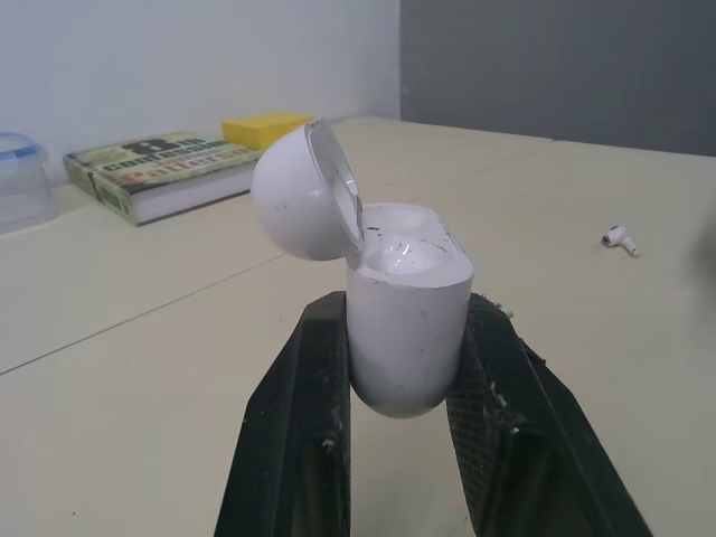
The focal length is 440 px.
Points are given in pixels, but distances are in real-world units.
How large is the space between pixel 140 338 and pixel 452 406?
22.5 centimetres

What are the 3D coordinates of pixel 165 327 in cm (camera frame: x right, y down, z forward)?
(-11.6, 3.5, 26.0)

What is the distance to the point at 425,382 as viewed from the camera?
0.072m

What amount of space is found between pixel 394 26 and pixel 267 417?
90.9 centimetres

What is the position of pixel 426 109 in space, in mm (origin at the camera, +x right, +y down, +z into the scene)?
(132, -310, 854)

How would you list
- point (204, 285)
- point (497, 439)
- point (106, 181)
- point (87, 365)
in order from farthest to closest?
point (106, 181)
point (204, 285)
point (87, 365)
point (497, 439)

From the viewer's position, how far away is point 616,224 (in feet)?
1.152

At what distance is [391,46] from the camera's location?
83.8 cm

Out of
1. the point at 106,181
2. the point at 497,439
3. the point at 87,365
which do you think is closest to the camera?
the point at 497,439

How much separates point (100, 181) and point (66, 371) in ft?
0.925

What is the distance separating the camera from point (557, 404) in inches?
2.46

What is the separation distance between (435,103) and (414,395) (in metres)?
0.845

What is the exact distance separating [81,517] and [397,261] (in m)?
0.163

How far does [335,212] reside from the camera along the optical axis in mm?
66

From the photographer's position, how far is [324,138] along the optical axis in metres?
0.074

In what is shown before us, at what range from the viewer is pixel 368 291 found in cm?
6.8

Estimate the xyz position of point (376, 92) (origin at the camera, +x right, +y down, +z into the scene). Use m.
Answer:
(0.033, -0.343, 0.853)

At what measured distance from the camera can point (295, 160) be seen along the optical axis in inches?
2.56

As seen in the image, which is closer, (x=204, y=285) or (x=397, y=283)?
(x=397, y=283)

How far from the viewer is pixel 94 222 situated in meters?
0.424

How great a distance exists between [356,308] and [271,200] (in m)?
0.022

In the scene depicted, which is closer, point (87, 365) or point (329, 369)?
point (329, 369)

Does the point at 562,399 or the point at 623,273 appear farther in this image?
the point at 623,273
